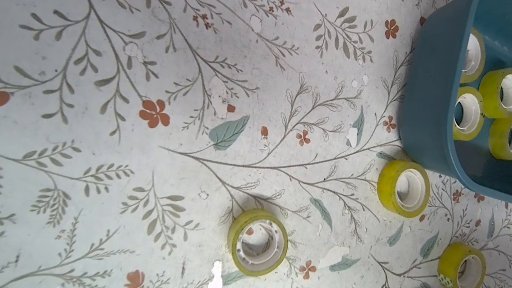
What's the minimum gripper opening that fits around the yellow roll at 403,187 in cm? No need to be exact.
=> About 5 cm.
